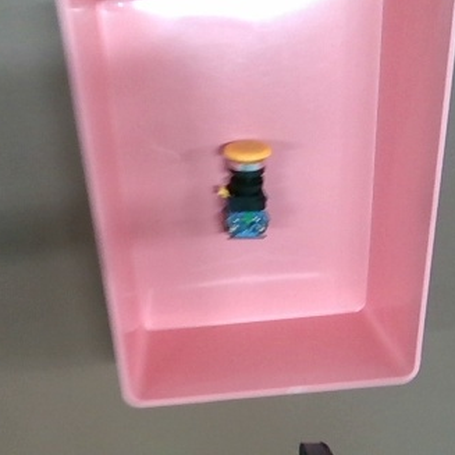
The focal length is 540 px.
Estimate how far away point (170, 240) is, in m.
0.490
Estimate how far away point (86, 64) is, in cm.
36.8
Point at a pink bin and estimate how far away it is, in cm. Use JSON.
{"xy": [317, 52], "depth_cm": 42.3}
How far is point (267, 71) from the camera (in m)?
0.429
